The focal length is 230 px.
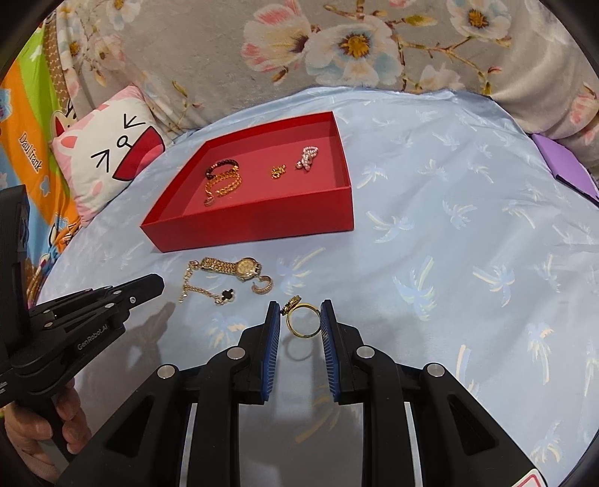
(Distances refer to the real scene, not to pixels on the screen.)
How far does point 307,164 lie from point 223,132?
0.318 metres

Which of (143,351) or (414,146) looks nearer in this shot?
(143,351)

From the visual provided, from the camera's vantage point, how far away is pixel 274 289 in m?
0.195

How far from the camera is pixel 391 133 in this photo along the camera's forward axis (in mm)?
323

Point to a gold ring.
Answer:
(302, 321)

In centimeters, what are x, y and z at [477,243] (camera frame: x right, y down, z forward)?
(16.8, -0.8, 17.4)

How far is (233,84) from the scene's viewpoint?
1.544 feet

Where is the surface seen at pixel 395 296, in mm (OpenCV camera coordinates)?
(72, 34, 165)

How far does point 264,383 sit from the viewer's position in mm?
69

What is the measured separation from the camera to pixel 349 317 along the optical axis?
0.163 m

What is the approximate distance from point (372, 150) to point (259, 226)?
21.1 cm

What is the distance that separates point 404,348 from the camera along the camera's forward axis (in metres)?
0.138

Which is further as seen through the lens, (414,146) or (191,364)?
(414,146)

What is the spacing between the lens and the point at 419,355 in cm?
13.1

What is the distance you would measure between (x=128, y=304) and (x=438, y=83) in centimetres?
66.9

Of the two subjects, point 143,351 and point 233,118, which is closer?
point 143,351

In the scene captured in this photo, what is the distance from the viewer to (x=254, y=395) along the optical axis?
0.065 metres

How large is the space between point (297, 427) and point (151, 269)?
242 mm
